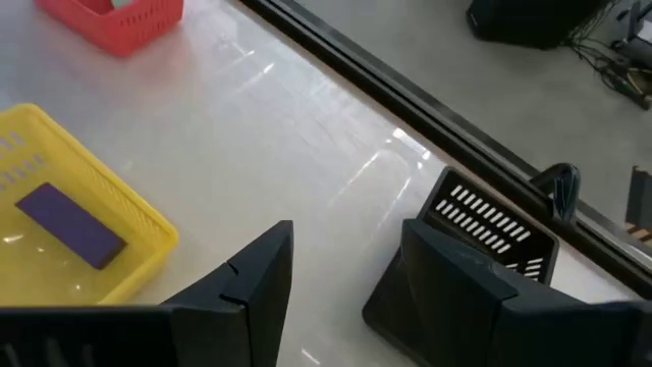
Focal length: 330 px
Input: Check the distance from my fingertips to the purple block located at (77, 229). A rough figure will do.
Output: I'd put it at 22 centimetres.
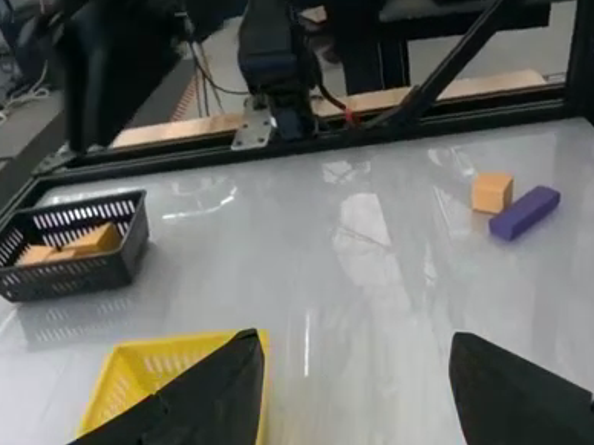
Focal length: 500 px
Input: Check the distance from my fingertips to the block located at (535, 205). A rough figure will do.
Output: I'd put it at 45 centimetres.
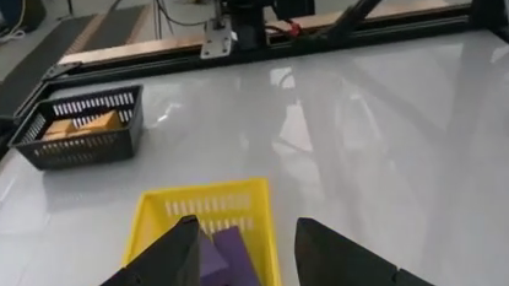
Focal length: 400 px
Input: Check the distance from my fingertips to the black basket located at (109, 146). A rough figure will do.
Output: I'd put it at 44 centimetres.
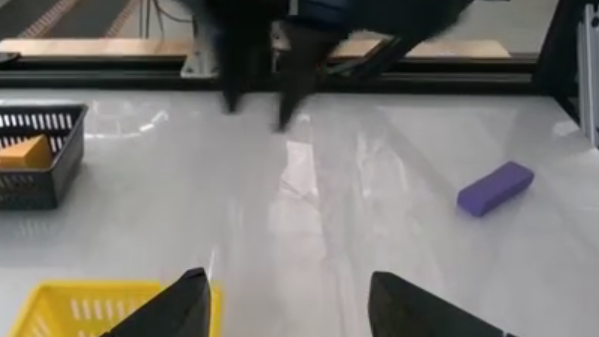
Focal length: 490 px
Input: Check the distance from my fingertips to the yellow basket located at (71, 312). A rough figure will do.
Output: I'd put it at 24 centimetres.
